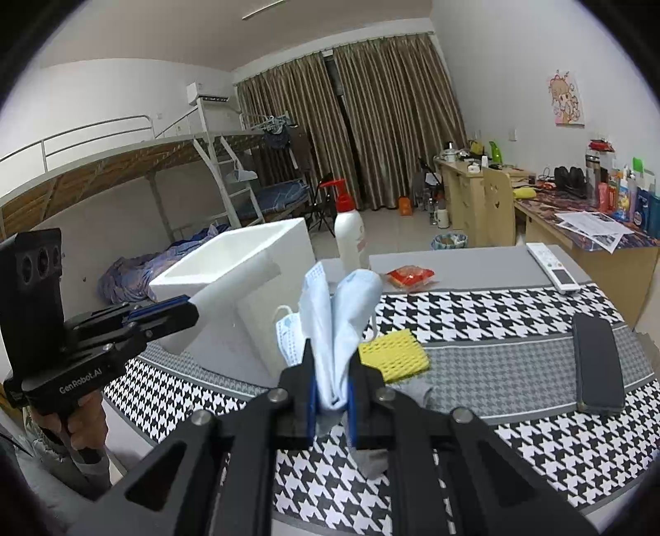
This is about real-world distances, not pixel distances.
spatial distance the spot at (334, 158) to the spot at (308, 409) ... 3.9 metres
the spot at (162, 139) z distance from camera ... 1.3 metres
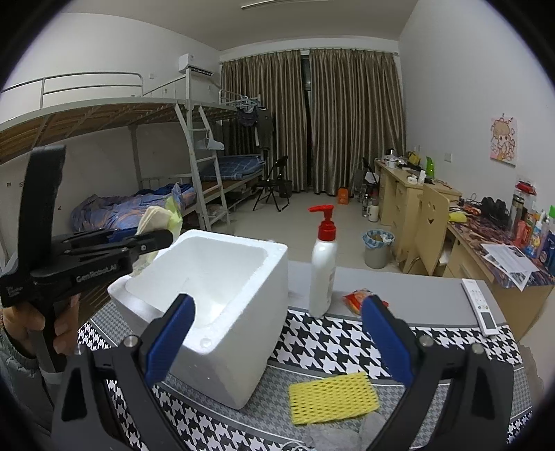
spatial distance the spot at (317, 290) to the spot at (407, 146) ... 3.5 metres
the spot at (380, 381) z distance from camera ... 0.2 metres
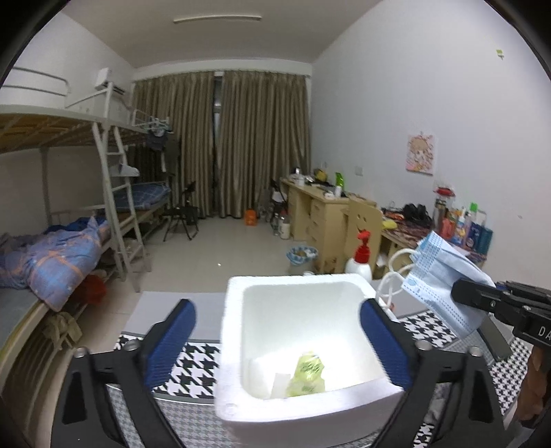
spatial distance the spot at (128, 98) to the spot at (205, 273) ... 3.5 metres
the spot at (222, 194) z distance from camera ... 3.6 metres
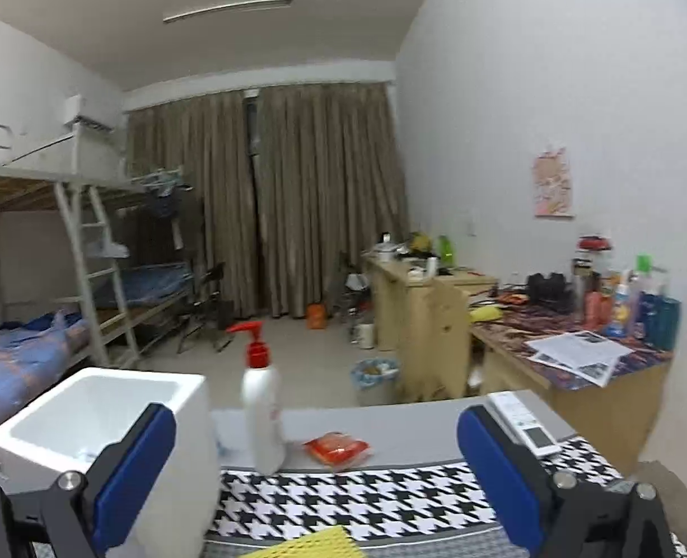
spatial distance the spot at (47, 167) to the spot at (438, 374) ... 3.4 metres
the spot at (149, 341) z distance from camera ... 2.8 metres
